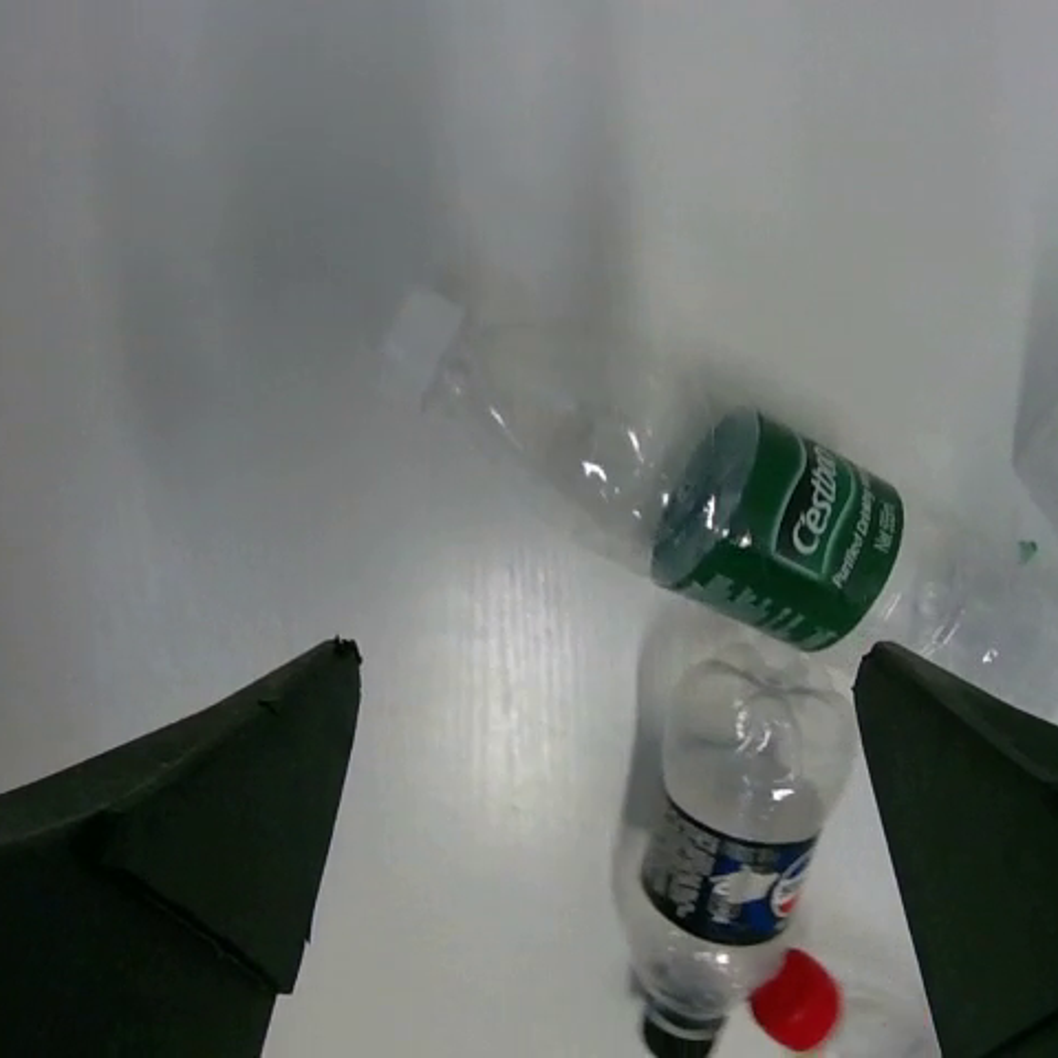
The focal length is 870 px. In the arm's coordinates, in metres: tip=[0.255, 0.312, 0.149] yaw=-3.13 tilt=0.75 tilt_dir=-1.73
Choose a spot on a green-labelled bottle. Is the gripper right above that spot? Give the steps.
Green-labelled bottle: pixel (783, 530)
Spot straight below the gripper: (538, 551)
Offset right in the image ≈ 0.067 m
Offset up in the image ≈ 0.012 m
Image right, in the arm's axes = (cos(yaw), sin(yaw)) = (cos(-3.13), sin(-3.13)) = (-1.000, -0.012)
Image up, in the arm's axes = (-sin(yaw), cos(yaw)) = (0.012, -1.000)
Move = offset right · image right + offset up · image up = 0.067 · (-1.000, -0.012) + 0.012 · (0.012, -1.000) = (-0.067, -0.013) m
Target = tip + move = (0.255, 0.312) + (-0.067, -0.013) = (0.188, 0.299) m
Length of the move = √((-0.067)² + (-0.013)²) = 0.068 m
Lined up (within 0.02 m)? 0.068 ≥ 0.02, so no
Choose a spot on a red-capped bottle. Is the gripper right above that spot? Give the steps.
Red-capped bottle: pixel (796, 1003)
Spot straight below the gripper: (538, 551)
Offset right in the image ≈ 0.088 m
Offset up in the image ≈ -0.163 m
Image right, in the arm's axes = (cos(yaw), sin(yaw)) = (cos(-3.13), sin(-3.13)) = (-1.000, -0.012)
Image up, in the arm's axes = (-sin(yaw), cos(yaw)) = (0.012, -1.000)
Move = offset right · image right + offset up · image up = 0.088 · (-1.000, -0.012) + (-0.163) · (0.012, -1.000) = (-0.090, 0.162) m
Target = tip + move = (0.255, 0.312) + (-0.090, 0.162) = (0.165, 0.474) m
Length of the move = √((-0.090)² + 0.162²) = 0.185 m
Lined up (within 0.02 m)? 0.185 ≥ 0.02, so no
